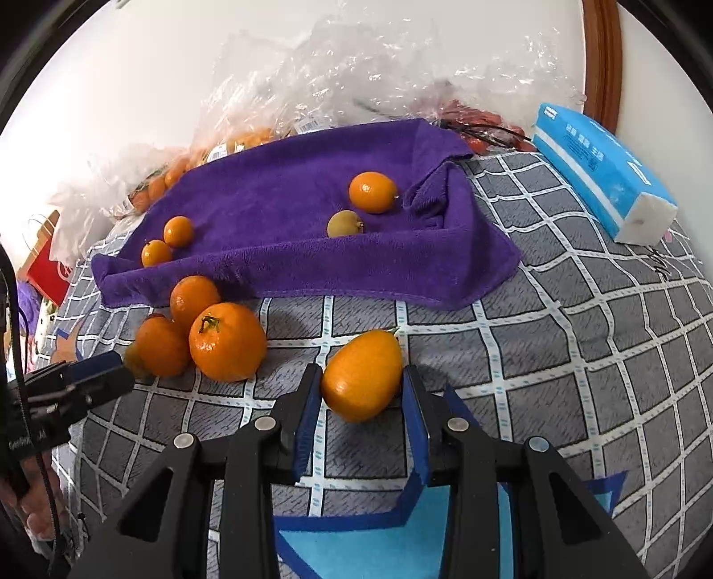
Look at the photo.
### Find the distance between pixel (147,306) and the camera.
~0.194m

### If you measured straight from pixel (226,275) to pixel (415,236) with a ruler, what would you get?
~0.118m

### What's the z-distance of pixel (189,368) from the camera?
~0.152m

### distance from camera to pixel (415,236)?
~0.133m

